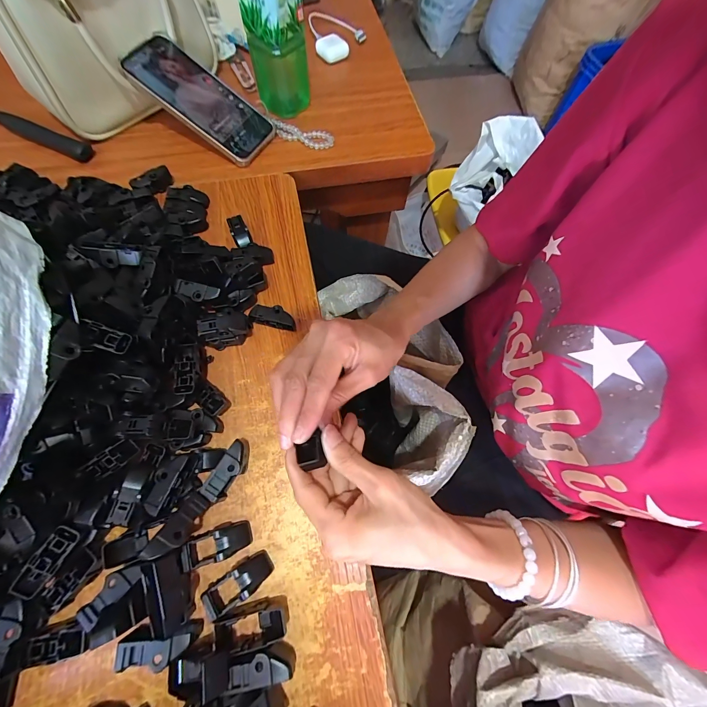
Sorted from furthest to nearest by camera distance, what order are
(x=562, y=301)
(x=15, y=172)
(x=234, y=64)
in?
1. (x=234, y=64)
2. (x=15, y=172)
3. (x=562, y=301)

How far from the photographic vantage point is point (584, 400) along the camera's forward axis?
0.211 m

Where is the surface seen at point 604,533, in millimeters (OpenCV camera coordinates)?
(208, 149, 256)

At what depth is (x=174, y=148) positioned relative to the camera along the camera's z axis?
0.412 meters

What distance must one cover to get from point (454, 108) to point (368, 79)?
135.6 centimetres

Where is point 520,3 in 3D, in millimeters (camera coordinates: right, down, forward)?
(627, -1314, 1170)

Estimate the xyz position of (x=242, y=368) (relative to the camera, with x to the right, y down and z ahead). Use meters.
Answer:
(-0.111, 0.015, 0.311)

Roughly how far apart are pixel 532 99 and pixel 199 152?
1.435 m

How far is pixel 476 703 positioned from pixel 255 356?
0.445 meters

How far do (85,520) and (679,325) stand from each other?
1.348 feet

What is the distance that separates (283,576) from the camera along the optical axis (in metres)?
0.251

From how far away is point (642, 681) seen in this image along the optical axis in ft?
1.065

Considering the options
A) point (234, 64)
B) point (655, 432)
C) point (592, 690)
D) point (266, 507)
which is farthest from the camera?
point (234, 64)

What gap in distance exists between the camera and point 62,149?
0.396 m

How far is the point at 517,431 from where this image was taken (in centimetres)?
26.8

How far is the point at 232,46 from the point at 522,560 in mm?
749

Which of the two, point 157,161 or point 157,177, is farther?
point 157,161

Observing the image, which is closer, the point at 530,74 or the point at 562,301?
the point at 562,301

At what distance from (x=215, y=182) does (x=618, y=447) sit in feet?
1.563

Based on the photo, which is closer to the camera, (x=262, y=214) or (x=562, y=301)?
(x=562, y=301)

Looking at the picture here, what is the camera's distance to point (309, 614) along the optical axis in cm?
24.2

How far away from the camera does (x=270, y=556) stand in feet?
0.836

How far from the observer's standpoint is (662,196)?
17.2 centimetres
